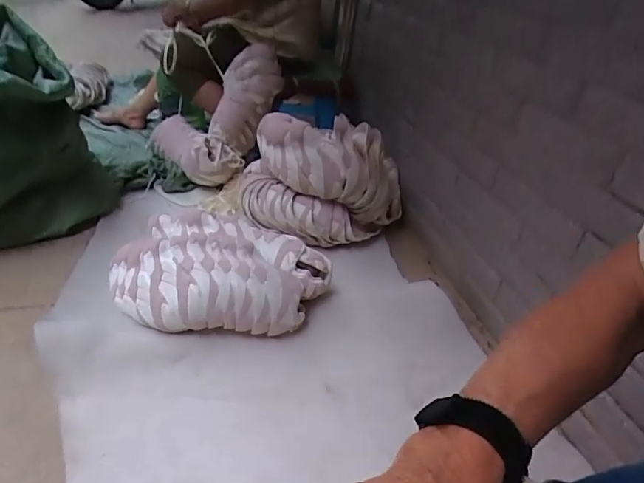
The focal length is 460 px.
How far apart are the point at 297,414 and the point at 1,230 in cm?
85.7

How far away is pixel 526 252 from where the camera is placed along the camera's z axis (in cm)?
88.2

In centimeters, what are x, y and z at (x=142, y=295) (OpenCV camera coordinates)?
(-34.4, 10.3, 87.3)

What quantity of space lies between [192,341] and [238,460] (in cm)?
25.0

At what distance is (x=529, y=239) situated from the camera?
2.841ft

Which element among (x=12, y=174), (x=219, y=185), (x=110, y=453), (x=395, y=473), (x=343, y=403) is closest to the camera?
(x=395, y=473)

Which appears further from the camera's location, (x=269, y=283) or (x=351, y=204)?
(x=351, y=204)

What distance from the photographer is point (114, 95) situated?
7.853 feet

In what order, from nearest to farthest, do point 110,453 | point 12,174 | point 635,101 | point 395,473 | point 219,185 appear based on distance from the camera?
point 395,473
point 635,101
point 110,453
point 12,174
point 219,185

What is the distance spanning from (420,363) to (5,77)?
1.017 meters

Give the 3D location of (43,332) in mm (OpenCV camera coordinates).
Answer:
(-521, 170, 850)

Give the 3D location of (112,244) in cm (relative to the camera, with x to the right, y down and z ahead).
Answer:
(-58.7, 0.9, 127.6)

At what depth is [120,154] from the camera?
1.717 m

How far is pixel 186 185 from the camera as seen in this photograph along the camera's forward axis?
1459mm

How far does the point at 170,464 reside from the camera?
70.6cm

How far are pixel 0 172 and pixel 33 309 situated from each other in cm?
33.1

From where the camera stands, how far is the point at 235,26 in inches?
59.48

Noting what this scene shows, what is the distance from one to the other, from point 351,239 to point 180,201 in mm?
562

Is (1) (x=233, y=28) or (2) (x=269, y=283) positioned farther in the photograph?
(1) (x=233, y=28)

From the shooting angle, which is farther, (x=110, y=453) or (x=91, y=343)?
(x=91, y=343)

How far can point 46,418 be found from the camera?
30.02 inches

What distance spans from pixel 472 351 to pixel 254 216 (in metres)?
0.671

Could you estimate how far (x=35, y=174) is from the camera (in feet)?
3.619
